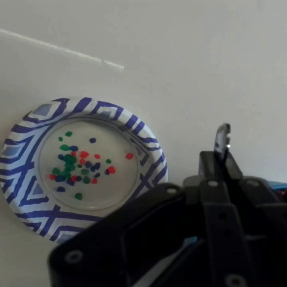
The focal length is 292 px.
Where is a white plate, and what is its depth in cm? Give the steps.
Pixel: (13, 169)
Opposite edges: (6, 199), (142, 121)
Size in the image = sqrt((142 - 6)^2 + (199 - 121)^2) = 157 px
Physical size: about 14.2 cm
Depth = focal length * physical size / size in the image = 292 * 14.2 / 157 = 26.4 cm
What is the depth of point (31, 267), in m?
0.345
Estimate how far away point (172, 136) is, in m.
0.297
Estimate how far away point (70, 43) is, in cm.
26.0
